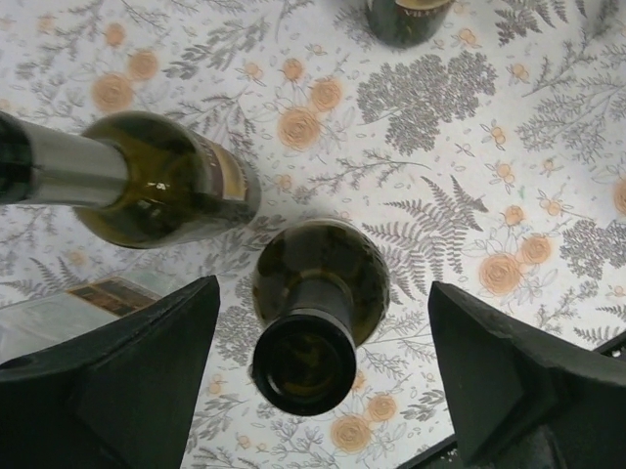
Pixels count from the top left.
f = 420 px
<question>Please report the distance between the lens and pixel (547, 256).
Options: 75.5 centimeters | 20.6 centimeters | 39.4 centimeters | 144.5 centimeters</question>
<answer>39.4 centimeters</answer>
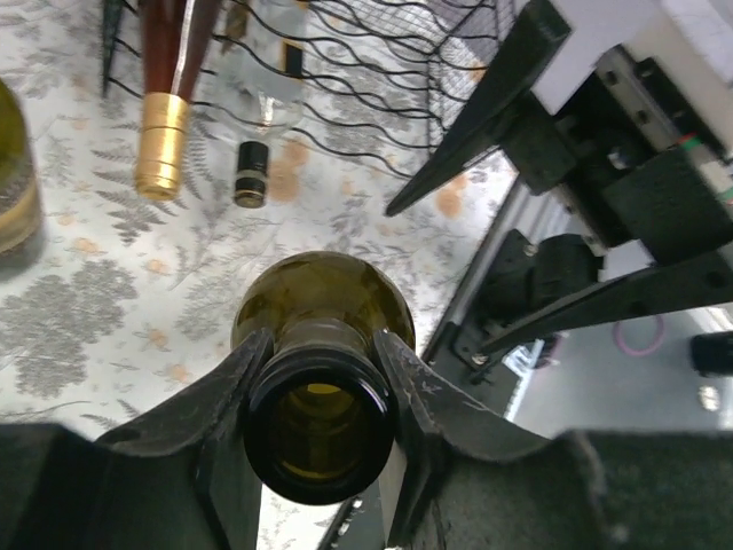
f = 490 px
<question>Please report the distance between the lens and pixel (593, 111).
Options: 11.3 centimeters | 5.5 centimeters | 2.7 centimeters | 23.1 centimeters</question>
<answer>23.1 centimeters</answer>
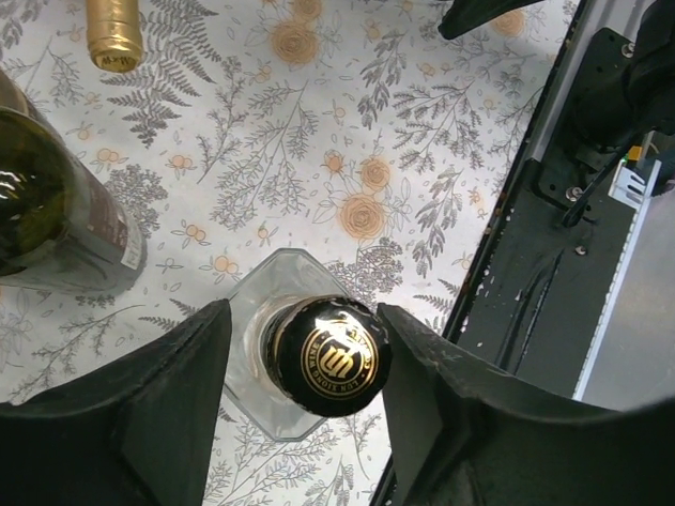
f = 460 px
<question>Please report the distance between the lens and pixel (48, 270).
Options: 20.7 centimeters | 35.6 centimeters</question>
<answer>20.7 centimeters</answer>
